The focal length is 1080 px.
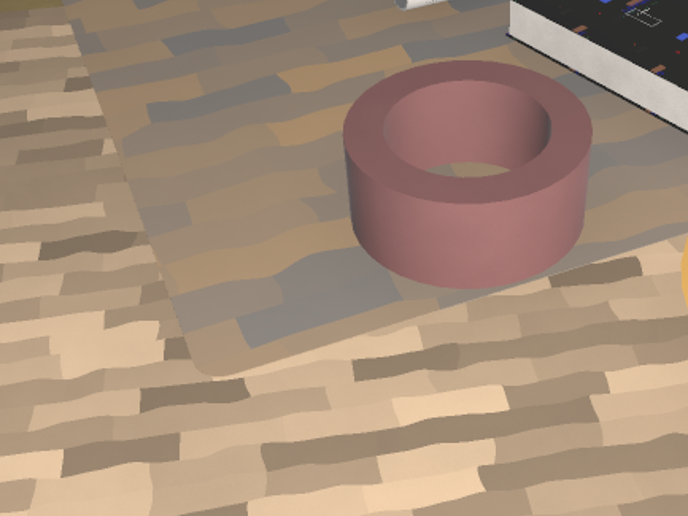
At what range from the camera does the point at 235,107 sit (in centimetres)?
59.8

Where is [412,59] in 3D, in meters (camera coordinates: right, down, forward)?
(0.039, -0.114, 0.623)

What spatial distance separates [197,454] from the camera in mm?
420

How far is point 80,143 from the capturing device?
22.95 inches

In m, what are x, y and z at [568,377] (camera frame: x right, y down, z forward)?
(0.091, 0.048, 0.433)

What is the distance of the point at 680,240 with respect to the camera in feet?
1.608

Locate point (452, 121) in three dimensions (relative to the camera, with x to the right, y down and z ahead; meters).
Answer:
(0.053, -0.067, 0.530)

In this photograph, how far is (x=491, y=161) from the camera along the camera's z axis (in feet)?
1.778

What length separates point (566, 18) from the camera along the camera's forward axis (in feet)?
1.960

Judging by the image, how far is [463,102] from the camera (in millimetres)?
523

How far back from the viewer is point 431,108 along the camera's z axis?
0.522 metres

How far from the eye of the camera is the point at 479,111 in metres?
0.525
